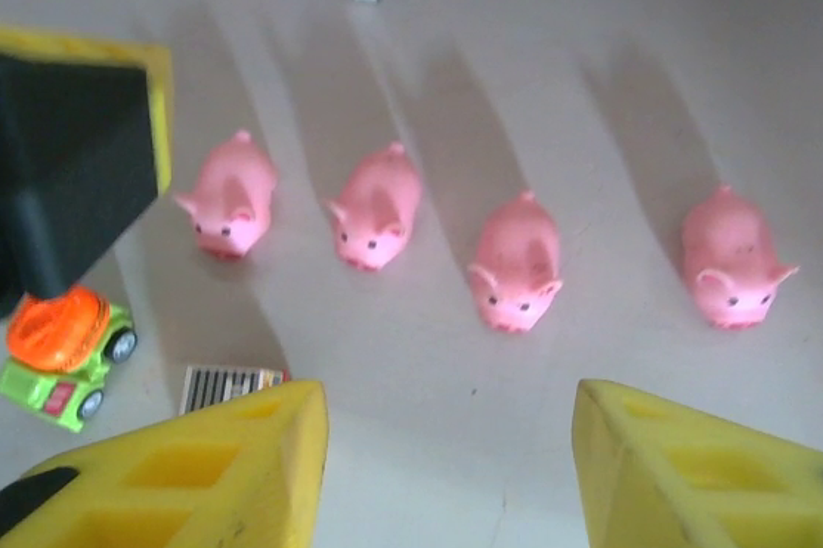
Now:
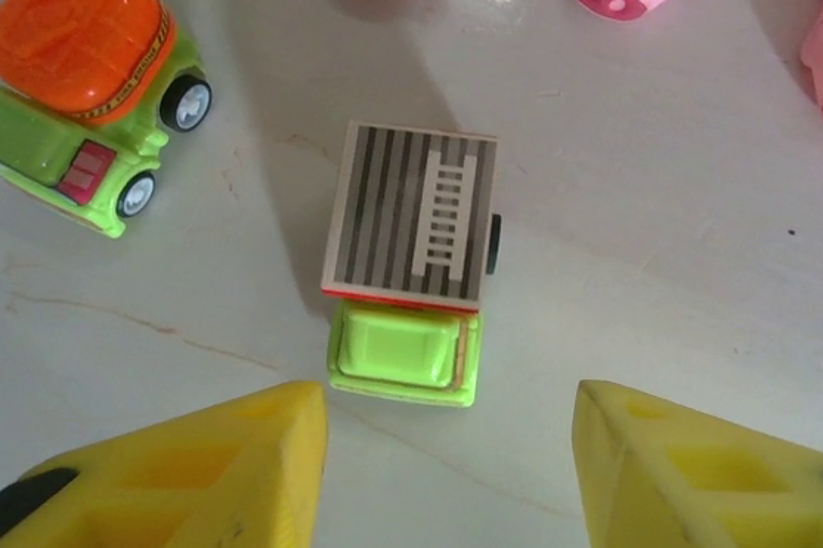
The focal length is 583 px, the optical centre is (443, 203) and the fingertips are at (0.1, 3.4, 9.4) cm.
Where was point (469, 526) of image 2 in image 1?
out of view
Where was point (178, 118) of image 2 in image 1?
[114, 355]
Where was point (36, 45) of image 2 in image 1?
[32, 337]
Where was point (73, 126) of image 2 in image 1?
[50, 376]
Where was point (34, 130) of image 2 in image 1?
[30, 382]
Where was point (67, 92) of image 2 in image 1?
[47, 359]
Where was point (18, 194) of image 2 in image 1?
[22, 415]
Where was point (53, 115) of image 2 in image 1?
[40, 373]
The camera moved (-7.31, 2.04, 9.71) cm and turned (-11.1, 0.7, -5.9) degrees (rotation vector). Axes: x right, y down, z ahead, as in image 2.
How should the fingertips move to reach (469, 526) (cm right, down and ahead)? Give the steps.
Match in image 1: out of view, so can't triangulate
Estimated depth ≈ 11.8 cm
Right of the camera = (x − centre x) × depth ÷ focal length = (469 − 443) × 11.8 ÷ 583 = 0.5 cm
Down from the camera = (y − centre y) × depth ÷ focal length = (526 − 203) × 11.8 ÷ 583 = 6.5 cm
From the fingertips = (right, down, depth) − fingertips = (0.5, 6.5, 11.8) − (0.1, 3.4, 9.4) = (0.4, 3.1, 2.4) cm
If I closed now, would that point be between the fingertips? no
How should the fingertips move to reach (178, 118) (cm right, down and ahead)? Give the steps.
Match in image 1: (114, 355)
Lens distortion: small
Corrected for the turn = (114, 355) rotated by (11.1, -0.7, 5.9) degrees = (105, 206)
Parallax in y = 206 − 118 = 88 px
Pixels from centre = 206 − 203 = 3 px
Depth = (focal length × move down − pixels from centre × move ahead) ÷ parallax = (583 × 2.04 − 3 × 9.71) ÷ 88 = (1189.32 − 29.13) ÷ 88 = 1160.19 ÷ 88 = 13.2 cm
Right of the camera = (x − centre x) × depth ÷ focal length = (178 − 443) × 13.2 ÷ 583 = -6.0 cm
Down from the camera = (y − centre y) × depth ÷ focal length = (118 − 203) × 13.2 ÷ 583 = -1.9 cm
From the fingertips = (right, down, depth) − fingertips = (-6.0, -1.9, 13.2) − (0.1, 3.4, 9.4) = (-6.1, -5.3, 3.8) cm
If I closed now, would that point be between the fingertips? no
